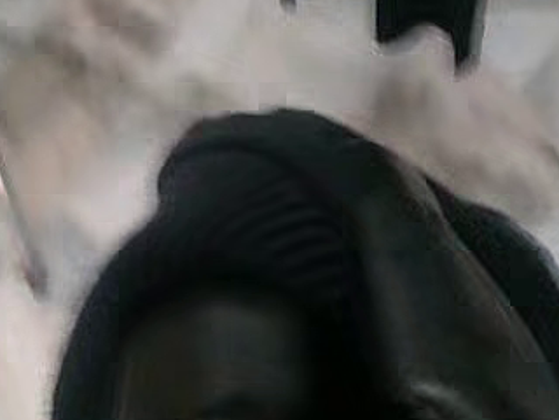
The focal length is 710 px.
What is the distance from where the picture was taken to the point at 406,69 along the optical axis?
1023mm

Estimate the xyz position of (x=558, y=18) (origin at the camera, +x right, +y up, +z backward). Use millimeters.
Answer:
(389, 268, -1014)

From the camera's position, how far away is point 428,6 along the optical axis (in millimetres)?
790

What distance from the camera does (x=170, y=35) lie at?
1.168 meters

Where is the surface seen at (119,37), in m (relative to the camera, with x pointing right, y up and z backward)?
(-0.274, 0.295, -1.196)

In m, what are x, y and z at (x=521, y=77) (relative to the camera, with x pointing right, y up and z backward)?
(0.326, 0.179, -0.977)

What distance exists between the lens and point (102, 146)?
1075 mm

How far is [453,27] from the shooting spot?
2.639ft

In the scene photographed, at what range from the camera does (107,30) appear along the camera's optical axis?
1214mm

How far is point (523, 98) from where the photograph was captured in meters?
0.960

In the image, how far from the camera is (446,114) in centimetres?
97.1

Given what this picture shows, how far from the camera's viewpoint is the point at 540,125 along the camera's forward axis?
3.073 ft
